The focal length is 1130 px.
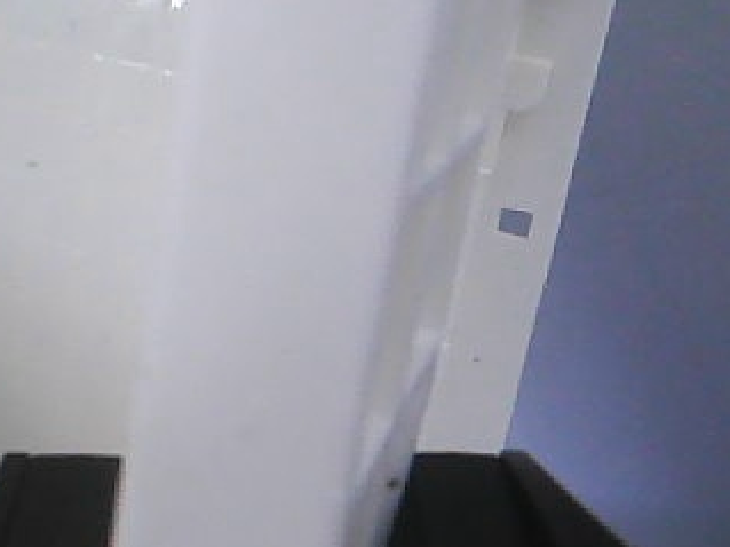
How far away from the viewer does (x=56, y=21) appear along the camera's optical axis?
312 mm

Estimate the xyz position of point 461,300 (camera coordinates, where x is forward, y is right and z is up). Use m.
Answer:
(0.227, 0.019, -0.005)

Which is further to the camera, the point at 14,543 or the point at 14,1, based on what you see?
the point at 14,1

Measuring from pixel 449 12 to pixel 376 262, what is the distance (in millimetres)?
16

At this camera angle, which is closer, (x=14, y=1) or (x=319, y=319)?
(x=319, y=319)

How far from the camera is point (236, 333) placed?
0.07 metres

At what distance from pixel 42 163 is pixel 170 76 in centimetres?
4.7

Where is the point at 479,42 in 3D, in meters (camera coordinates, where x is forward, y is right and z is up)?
(0.098, 0.010, 0.020)

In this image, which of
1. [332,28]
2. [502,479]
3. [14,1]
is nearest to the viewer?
[332,28]

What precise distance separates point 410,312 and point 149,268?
24.4 centimetres

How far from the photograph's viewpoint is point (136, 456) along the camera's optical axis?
69 mm

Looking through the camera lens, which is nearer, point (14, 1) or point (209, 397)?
point (209, 397)

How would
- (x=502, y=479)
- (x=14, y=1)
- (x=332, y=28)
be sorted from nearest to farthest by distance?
1. (x=332, y=28)
2. (x=502, y=479)
3. (x=14, y=1)

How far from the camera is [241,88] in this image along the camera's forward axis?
0.219ft

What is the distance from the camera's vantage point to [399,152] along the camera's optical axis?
6.8cm

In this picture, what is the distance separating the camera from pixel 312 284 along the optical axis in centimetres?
6.9

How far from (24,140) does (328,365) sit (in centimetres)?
27.3

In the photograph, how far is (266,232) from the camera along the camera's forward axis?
6.8 centimetres

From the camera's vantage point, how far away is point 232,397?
0.07 m

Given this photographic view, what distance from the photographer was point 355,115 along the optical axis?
67 mm

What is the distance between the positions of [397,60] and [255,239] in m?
0.01

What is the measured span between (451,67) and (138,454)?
0.03 meters

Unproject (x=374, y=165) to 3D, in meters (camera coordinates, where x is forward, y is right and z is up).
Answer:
(0.068, 0.001, 0.006)
